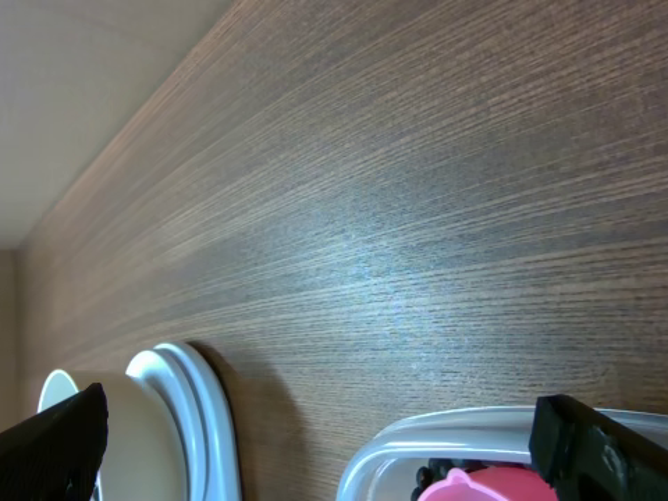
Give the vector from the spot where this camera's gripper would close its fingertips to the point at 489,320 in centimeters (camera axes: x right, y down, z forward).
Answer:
(7.0, -0.4, 10.5)

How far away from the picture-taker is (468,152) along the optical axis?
0.681 feet

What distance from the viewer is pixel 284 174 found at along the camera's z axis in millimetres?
301

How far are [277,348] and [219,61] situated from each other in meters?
0.233

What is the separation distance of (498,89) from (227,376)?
27.3cm

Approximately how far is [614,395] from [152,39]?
1.363 feet

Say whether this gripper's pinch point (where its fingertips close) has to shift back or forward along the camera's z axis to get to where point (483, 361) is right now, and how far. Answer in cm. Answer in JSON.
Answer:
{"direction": "forward", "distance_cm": 10.6}

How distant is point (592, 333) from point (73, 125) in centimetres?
54.5

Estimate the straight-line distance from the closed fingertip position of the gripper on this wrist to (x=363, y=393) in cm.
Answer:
16.2

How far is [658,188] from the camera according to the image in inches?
6.16

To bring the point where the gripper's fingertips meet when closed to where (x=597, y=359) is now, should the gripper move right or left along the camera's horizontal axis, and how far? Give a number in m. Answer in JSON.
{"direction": "right", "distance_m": 0.100}

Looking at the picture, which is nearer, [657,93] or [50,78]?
[657,93]

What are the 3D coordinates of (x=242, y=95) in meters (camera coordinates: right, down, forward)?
(-0.069, -0.116, 0.337)

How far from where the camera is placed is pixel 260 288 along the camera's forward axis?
31.8 centimetres

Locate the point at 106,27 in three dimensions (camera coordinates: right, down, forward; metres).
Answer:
(-0.186, -0.183, 0.363)

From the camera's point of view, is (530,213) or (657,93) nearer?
(657,93)

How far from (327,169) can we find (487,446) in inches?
7.33

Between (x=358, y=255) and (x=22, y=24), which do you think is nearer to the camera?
(x=358, y=255)

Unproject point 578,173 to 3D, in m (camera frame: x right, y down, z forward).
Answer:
(0.094, -0.030, 0.175)

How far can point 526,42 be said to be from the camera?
0.189 meters

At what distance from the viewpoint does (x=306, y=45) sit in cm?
28.7

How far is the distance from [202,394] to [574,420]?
0.953 feet

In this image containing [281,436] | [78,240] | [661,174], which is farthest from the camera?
[78,240]

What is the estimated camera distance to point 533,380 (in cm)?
18.5

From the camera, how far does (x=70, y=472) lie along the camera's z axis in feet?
0.266

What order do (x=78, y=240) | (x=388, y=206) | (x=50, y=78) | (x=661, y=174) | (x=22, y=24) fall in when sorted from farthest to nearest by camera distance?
1. (x=78, y=240)
2. (x=50, y=78)
3. (x=22, y=24)
4. (x=388, y=206)
5. (x=661, y=174)

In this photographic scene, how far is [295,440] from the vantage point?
0.952 ft
